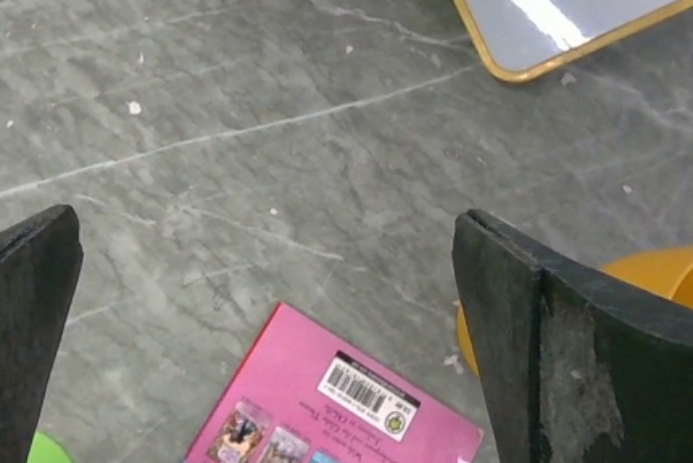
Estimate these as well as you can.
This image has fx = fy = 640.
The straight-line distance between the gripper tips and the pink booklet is 226 mm.
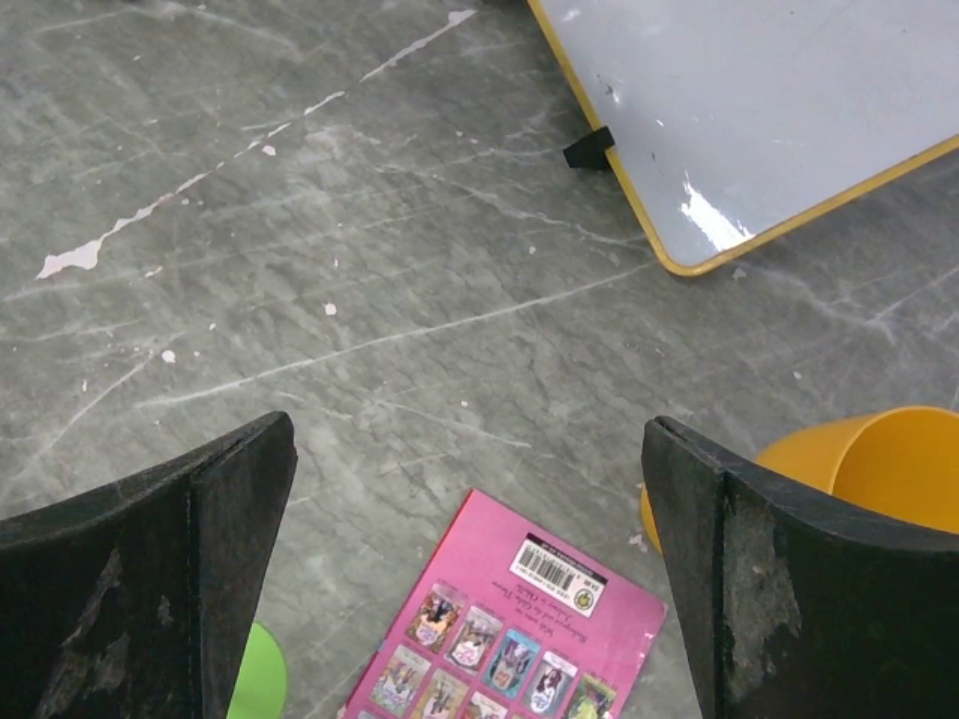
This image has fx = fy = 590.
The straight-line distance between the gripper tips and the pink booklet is 216 mm.
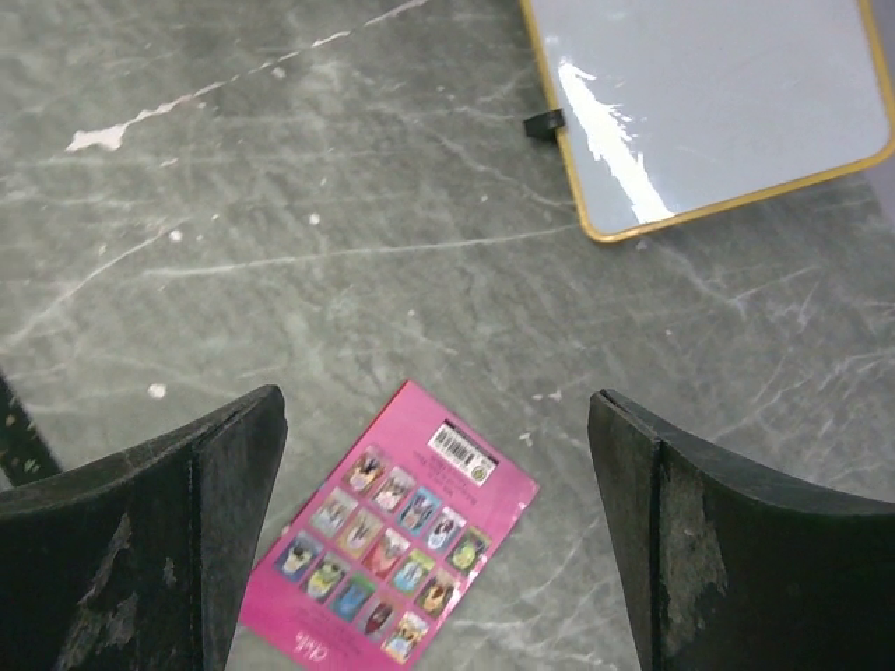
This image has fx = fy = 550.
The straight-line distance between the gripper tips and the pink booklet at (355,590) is 292 mm.
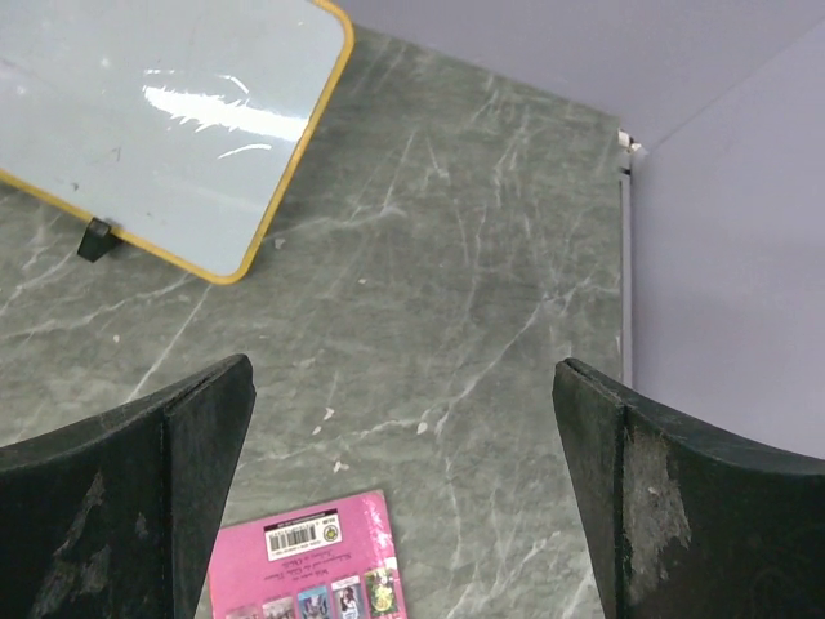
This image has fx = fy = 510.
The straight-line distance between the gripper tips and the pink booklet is 278 mm.
